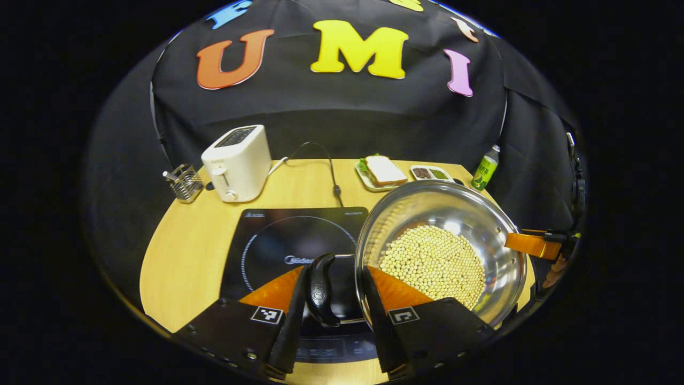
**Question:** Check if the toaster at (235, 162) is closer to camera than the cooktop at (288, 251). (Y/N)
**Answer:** N

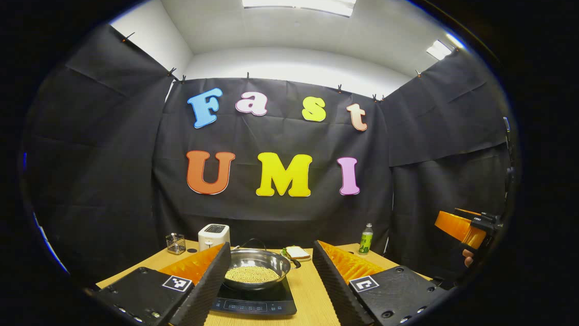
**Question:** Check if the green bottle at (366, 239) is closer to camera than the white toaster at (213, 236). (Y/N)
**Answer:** N

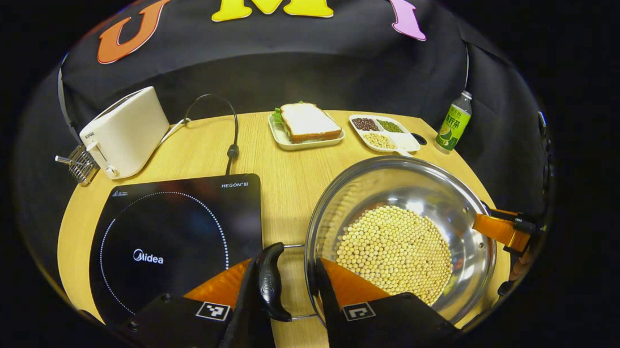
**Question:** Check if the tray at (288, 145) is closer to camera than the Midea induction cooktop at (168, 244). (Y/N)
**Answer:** N

